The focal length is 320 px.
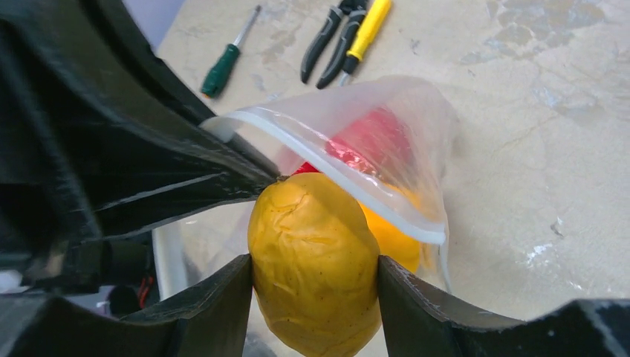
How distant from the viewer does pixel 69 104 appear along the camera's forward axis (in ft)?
0.294

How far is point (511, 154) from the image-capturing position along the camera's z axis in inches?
11.14

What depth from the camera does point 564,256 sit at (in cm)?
25.0

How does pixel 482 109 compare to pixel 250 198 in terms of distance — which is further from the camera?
pixel 482 109

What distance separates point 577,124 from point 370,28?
22.6cm

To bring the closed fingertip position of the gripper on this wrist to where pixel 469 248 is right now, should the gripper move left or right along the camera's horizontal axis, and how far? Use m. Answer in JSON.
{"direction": "right", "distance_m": 0.134}

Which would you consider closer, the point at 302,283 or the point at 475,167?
the point at 302,283

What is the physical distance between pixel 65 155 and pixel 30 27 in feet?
0.133

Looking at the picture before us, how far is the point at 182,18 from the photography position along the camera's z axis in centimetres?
58.6

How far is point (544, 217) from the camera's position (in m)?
0.262

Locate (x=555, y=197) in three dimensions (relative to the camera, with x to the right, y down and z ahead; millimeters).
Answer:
(192, 12, 261)

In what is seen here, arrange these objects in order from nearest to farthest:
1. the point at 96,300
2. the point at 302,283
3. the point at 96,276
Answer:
1. the point at 302,283
2. the point at 96,276
3. the point at 96,300

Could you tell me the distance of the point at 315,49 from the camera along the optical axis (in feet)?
1.328

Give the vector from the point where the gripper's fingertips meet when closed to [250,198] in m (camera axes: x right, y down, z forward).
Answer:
(-0.032, -0.028, 0.014)

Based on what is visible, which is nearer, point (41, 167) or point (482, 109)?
point (41, 167)

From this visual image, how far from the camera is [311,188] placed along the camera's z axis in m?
0.134

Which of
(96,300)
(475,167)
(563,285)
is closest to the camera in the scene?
(563,285)

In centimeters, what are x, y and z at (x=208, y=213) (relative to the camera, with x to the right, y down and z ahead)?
(-15.7, 4.3, 44.9)

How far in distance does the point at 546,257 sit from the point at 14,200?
0.322 meters

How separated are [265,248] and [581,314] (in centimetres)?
10.7

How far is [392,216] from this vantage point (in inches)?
4.92

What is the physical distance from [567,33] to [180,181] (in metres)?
0.341

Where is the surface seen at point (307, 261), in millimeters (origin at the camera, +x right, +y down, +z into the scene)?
(-5, 30, 124)

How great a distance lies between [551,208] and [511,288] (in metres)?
0.073

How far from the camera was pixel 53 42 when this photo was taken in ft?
0.227

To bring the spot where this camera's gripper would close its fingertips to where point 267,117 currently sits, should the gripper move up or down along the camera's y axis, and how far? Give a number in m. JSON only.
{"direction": "up", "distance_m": 0.061}

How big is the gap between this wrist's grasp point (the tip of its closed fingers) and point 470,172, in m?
0.210
